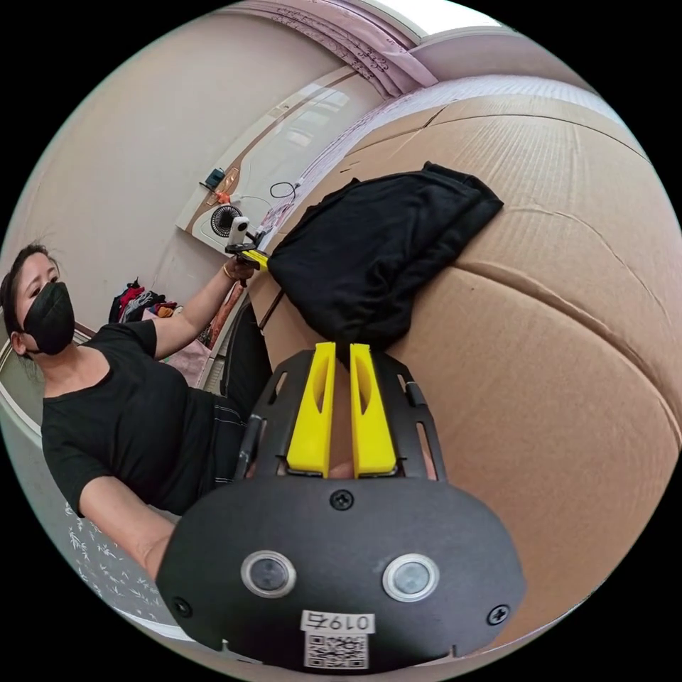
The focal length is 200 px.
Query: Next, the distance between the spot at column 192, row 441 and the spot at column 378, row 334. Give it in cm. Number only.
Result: 56.6
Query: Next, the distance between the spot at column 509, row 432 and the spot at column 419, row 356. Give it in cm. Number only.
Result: 12.0
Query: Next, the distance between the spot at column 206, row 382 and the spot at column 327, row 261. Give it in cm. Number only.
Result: 164.9
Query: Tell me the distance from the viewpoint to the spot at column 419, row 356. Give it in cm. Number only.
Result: 21.0
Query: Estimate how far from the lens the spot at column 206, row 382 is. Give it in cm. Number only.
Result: 147.6
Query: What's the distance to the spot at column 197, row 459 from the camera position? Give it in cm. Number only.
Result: 40.6
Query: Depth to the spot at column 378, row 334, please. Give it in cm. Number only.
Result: 23.4
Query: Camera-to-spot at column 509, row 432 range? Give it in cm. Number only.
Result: 12.2
